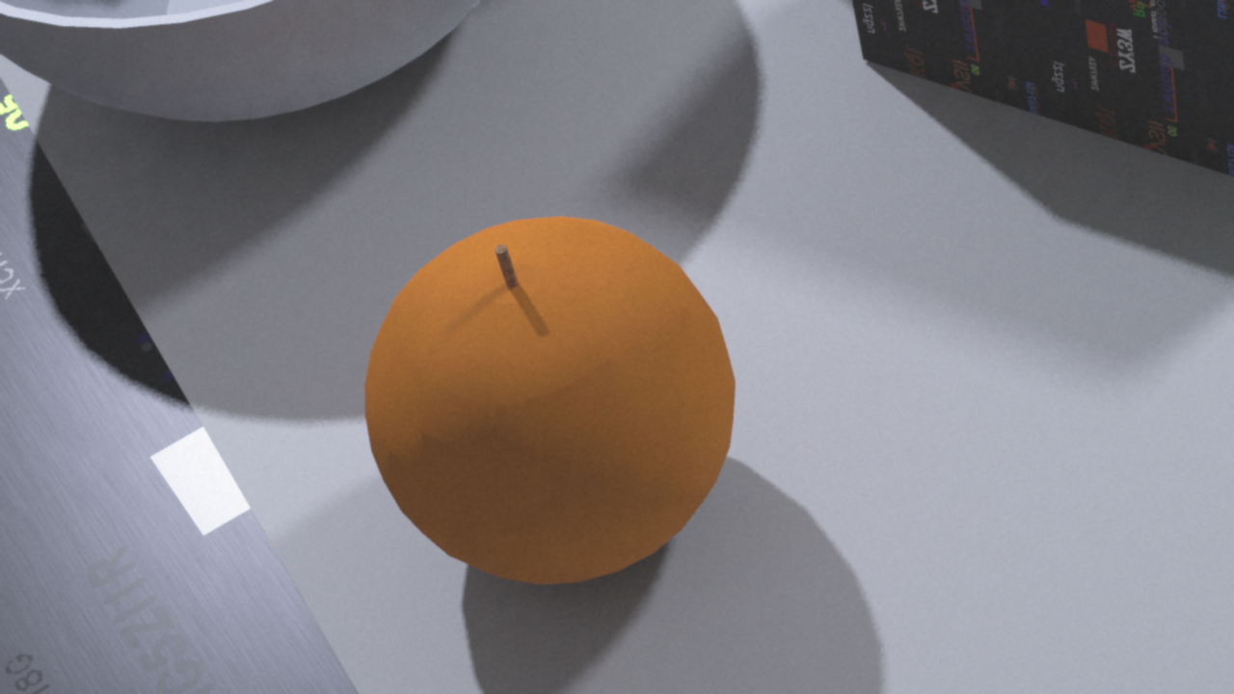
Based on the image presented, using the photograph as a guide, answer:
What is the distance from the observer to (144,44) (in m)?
0.69

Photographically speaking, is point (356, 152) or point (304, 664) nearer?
point (304, 664)

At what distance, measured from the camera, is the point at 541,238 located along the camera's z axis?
0.61 m

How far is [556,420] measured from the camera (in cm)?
58.6

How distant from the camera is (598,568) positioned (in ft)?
2.00

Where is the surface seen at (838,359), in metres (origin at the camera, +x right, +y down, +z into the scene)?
(0.049, 0.003, 0.664)

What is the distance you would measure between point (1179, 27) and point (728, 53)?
0.427 ft

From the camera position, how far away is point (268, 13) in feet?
2.23

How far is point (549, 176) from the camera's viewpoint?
723mm

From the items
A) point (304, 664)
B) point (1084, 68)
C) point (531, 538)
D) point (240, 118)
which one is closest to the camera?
point (531, 538)

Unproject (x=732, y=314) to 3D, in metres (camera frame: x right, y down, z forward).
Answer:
(0.026, -0.007, 0.680)

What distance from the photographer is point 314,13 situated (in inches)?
26.91

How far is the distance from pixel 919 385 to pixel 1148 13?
0.10 meters

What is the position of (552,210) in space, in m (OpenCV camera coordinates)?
(-0.015, -0.033, 0.715)

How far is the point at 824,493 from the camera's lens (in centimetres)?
63.9

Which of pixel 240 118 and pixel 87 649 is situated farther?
pixel 240 118

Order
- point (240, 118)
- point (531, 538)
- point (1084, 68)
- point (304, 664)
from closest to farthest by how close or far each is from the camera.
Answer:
point (531, 538), point (304, 664), point (1084, 68), point (240, 118)

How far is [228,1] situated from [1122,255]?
0.843ft

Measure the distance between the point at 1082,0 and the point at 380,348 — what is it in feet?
0.59

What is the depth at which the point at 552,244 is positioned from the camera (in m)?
0.61

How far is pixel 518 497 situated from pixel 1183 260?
0.17 metres

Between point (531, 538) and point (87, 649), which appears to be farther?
point (87, 649)

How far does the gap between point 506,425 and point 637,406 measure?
0.087 ft
